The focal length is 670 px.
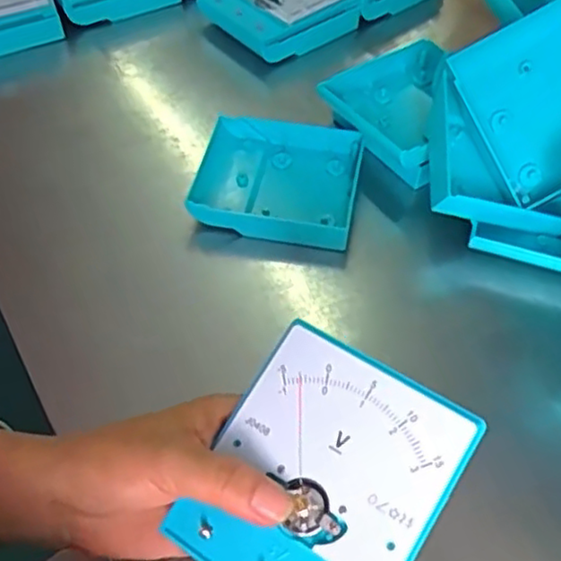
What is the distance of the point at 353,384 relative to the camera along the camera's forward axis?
0.973ft

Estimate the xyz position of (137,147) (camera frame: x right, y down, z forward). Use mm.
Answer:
(-115, -106, 534)

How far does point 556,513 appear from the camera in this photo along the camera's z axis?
406mm

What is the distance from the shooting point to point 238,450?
0.968 ft

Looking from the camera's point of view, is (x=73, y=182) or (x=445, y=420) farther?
(x=73, y=182)

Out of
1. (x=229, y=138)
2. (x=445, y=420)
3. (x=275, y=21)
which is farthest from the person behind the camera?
(x=275, y=21)

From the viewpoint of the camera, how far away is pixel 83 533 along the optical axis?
298 millimetres

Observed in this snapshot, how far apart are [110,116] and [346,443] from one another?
0.390m

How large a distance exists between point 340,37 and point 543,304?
0.321 metres

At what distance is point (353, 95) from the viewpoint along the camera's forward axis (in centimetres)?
53.5

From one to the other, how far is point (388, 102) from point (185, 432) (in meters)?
0.338

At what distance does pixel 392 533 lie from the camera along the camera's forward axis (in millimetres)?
271

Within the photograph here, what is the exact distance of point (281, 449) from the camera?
29.2 cm

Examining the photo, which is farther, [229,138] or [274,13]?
[274,13]

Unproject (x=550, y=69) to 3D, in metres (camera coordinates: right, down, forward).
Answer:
(0.185, -0.145, 0.460)

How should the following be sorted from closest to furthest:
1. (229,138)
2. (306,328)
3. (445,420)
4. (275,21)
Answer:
(445,420)
(306,328)
(229,138)
(275,21)

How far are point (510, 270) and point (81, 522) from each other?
322mm

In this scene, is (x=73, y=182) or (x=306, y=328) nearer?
(x=306, y=328)

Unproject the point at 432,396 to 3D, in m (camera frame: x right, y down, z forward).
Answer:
(0.066, 0.050, 0.290)

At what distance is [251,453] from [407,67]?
37.9cm

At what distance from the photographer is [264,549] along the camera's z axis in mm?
280

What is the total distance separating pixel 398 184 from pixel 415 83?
0.104m

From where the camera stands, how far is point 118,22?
64.5cm
